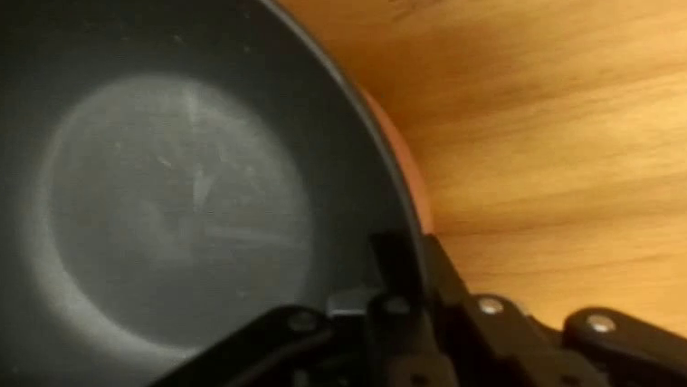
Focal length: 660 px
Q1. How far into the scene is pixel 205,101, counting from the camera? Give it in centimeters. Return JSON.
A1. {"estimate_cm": 19.3}

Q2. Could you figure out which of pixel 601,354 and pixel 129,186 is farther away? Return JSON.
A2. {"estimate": "pixel 129,186"}

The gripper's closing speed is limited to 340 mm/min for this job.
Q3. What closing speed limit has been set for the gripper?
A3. The gripper's closing speed limit is 340 mm/min.

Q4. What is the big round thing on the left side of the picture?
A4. It is a dark pan or bowl with a reddish-orange outside.

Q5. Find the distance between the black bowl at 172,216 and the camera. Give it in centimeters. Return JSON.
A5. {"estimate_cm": 20.7}

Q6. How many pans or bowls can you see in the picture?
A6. Just one.

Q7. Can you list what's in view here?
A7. A dark round pan or bowl, a wooden surface, and the black jointed parts of a gripper.

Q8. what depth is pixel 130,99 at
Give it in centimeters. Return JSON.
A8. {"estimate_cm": 19.6}

